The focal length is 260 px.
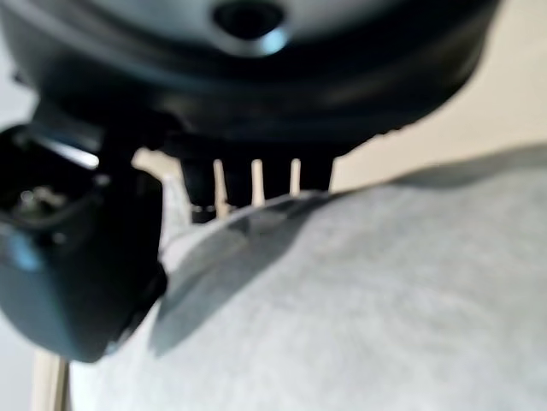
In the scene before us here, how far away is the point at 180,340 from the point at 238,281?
0.076 feet

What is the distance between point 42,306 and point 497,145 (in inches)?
14.26

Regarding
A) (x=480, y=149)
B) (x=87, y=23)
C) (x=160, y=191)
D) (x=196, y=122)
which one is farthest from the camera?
(x=480, y=149)

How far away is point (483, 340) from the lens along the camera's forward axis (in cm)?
4.2

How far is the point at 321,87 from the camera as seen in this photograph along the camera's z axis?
1.96 inches

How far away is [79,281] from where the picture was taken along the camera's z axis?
0.07 meters

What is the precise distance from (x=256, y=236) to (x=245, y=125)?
0.127 feet

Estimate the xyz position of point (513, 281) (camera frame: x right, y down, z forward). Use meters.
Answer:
(0.044, 0.012, 0.046)

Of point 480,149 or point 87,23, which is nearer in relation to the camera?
point 87,23

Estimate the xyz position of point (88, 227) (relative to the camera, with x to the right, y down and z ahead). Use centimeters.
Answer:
(-4.5, 0.3, 6.4)

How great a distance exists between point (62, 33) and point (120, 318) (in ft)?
0.26

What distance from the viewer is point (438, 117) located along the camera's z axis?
30.6 centimetres

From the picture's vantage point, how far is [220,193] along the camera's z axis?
0.13 m

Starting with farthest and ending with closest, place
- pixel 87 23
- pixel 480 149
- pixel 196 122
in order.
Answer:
pixel 480 149
pixel 196 122
pixel 87 23

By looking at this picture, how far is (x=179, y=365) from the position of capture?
0.229 feet

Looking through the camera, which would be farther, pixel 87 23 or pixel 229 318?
pixel 229 318

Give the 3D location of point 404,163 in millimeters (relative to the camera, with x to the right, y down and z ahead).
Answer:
(174, -67, 337)

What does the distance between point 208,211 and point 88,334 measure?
2.61 inches

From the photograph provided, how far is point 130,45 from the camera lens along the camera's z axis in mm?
43

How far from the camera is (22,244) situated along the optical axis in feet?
0.18

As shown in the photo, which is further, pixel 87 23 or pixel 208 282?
pixel 208 282

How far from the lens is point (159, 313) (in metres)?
0.09

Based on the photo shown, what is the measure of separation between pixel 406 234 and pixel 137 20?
67 mm
